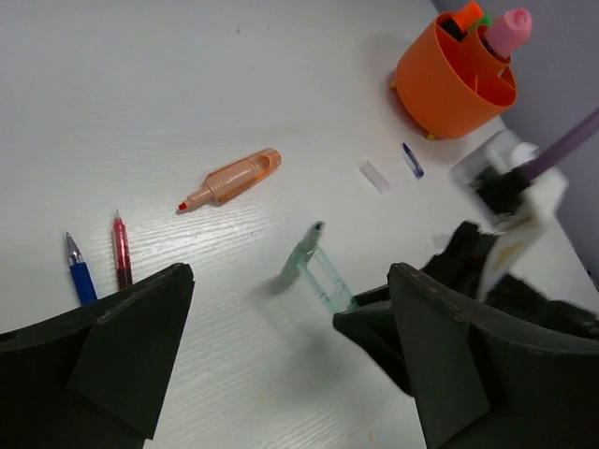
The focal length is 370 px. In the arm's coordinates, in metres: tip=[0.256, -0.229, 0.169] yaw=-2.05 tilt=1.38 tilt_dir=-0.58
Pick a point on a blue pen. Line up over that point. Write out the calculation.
Blue pen: pixel (81, 280)
Where the gripper would land: (197, 336)
Error right in the picture ≈ -0.084 m
Error up in the picture ≈ 0.029 m
Picture right, in the arm's axes = (cos(yaw), sin(yaw)) = (cos(-2.05), sin(-2.05)) = (-0.461, -0.887)
Picture up, in the arm's axes = (-sin(yaw), cos(yaw)) = (0.887, -0.461)
Move = error right · picture right + error up · picture up = -0.084 · (-0.461, -0.887) + 0.029 · (0.887, -0.461) = (0.064, 0.061) m
New position = tip + move = (0.256, -0.229) + (0.064, 0.061) = (0.320, -0.168) m
Distance to move = √(0.064² + 0.061²) = 0.088 m
Already lined up (within 0.02 m)? 0.088 ≥ 0.02, so no
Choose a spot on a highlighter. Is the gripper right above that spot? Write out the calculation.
Highlighter: pixel (229, 181)
Where the gripper would land: (197, 336)
Error right in the picture ≈ 0.009 m
Error up in the picture ≈ 0.131 m
Picture right, in the arm's axes = (cos(yaw), sin(yaw)) = (cos(-2.05), sin(-2.05)) = (-0.461, -0.887)
Picture up, in the arm's axes = (-sin(yaw), cos(yaw)) = (0.887, -0.461)
Move = error right · picture right + error up · picture up = 0.009 · (-0.461, -0.887) + 0.131 · (0.887, -0.461) = (0.112, -0.068) m
New position = tip + move = (0.256, -0.229) + (0.112, -0.068) = (0.368, -0.297) m
Distance to move = √(0.112² + (-0.068)²) = 0.131 m
Lined up (within 0.02 m)? 0.131 ≥ 0.02, so no
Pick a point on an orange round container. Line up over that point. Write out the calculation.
Orange round container: pixel (450, 84)
Where the gripper would land: (197, 336)
Error right in the picture ≈ 0.241 m
Error up in the picture ≈ 0.295 m
Picture right, in the arm's axes = (cos(yaw), sin(yaw)) = (cos(-2.05), sin(-2.05)) = (-0.461, -0.887)
Picture up, in the arm's axes = (-sin(yaw), cos(yaw)) = (0.887, -0.461)
Move = error right · picture right + error up · picture up = 0.241 · (-0.461, -0.887) + 0.295 · (0.887, -0.461) = (0.151, -0.350) m
New position = tip + move = (0.256, -0.229) + (0.151, -0.350) = (0.407, -0.579) m
Distance to move = √(0.151² + (-0.350)²) = 0.381 m
Already lined up (within 0.02 m)? 0.381 ≥ 0.02, so no
